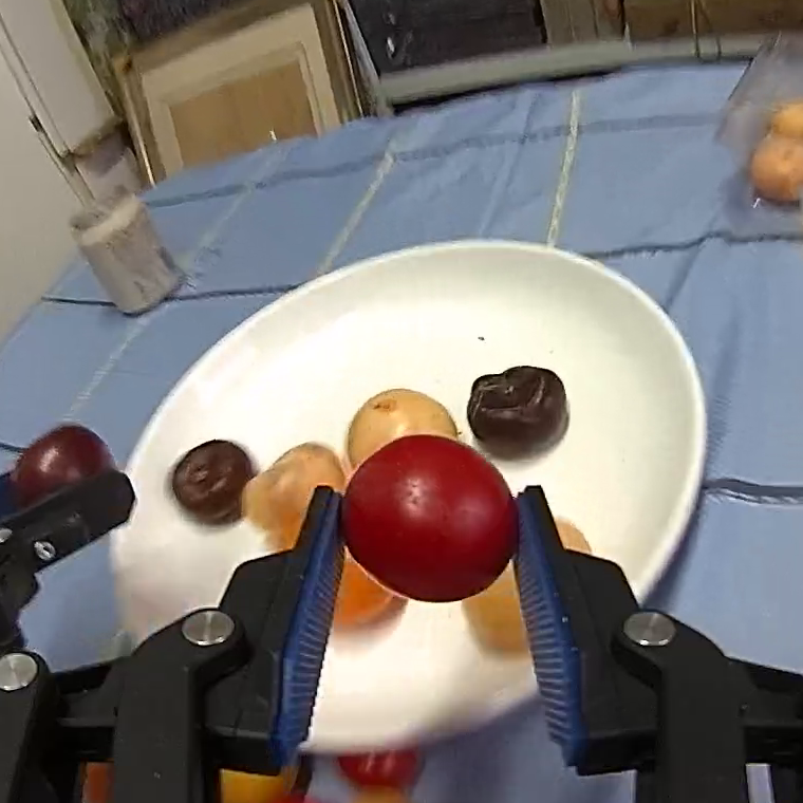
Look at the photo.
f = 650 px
**Question:** Of left or right, which half of the picture lacks the bright red fruit at <68, 453>?
**Answer:** right

**Question:** If a robot asked for the leftmost of the bright red fruit at <68, 453> and the small red tomato at <426, 510> picked the bright red fruit at <68, 453>, did it make a mistake?
**Answer:** no

